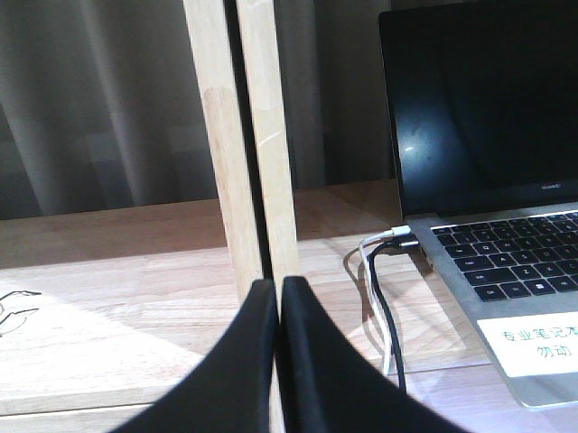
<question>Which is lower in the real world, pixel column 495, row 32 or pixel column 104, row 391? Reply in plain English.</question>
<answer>It's pixel column 104, row 391.</answer>
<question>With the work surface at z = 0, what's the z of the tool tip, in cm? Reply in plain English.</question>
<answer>The tips are 16 cm up.</answer>
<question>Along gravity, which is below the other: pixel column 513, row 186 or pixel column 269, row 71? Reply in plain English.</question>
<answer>It's pixel column 513, row 186.</answer>
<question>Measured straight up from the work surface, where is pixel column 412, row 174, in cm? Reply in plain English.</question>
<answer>Its height is 5 cm.</answer>
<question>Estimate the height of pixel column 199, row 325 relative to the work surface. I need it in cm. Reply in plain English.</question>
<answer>Its height is 0 cm.</answer>
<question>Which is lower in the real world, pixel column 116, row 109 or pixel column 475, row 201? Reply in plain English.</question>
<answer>It's pixel column 475, row 201.</answer>
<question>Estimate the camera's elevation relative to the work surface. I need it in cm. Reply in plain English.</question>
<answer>The camera is at 24 cm.</answer>
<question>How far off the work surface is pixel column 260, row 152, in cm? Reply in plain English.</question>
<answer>Its height is 16 cm.</answer>
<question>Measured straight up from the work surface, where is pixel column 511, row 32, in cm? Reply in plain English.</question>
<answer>It's 18 cm up.</answer>
